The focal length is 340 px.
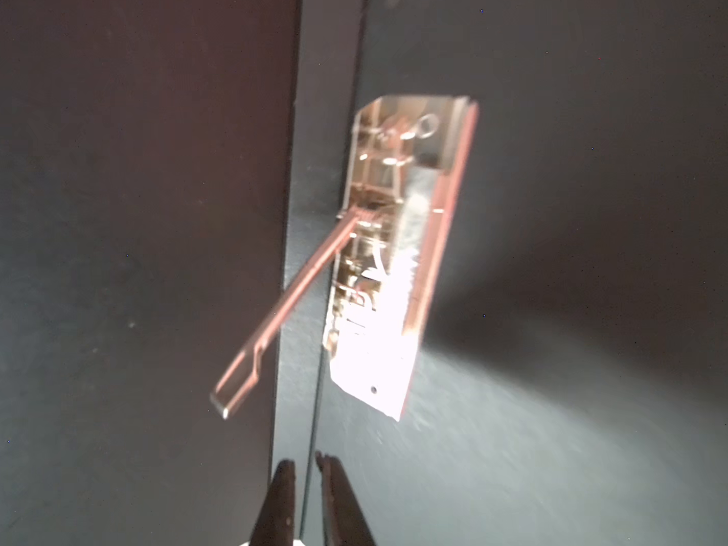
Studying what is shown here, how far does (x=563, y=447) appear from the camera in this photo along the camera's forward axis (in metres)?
0.110

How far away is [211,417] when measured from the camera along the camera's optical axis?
137 mm

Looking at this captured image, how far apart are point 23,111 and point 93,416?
3.44 inches

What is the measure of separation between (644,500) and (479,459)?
0.040 m

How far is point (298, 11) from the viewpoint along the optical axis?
0.106m

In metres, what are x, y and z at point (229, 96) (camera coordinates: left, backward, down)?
(0.041, -0.099, -0.049)

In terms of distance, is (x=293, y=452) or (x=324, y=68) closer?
(x=324, y=68)

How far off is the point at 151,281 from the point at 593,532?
15.0 centimetres

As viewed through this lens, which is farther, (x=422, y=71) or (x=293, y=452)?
(x=293, y=452)

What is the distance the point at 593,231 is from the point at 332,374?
9.7cm

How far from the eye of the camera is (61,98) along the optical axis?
71mm

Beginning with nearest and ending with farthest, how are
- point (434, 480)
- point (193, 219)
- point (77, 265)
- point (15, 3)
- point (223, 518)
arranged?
point (15, 3)
point (77, 265)
point (193, 219)
point (434, 480)
point (223, 518)

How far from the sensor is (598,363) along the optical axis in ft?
0.332

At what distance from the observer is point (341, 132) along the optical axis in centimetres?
11.3

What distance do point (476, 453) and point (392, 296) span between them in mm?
57

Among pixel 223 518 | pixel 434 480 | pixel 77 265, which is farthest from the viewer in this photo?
pixel 223 518

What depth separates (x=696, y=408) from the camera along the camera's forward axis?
0.095 meters

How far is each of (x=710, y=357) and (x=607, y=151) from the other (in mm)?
49

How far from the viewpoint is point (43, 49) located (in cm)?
6.7

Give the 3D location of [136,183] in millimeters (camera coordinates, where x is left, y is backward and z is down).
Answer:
(64, -88, -23)

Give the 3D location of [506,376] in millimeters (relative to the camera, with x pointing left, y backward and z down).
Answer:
(-42, -113, 29)

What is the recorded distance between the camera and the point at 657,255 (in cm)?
9.1

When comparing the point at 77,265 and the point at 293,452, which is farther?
the point at 293,452
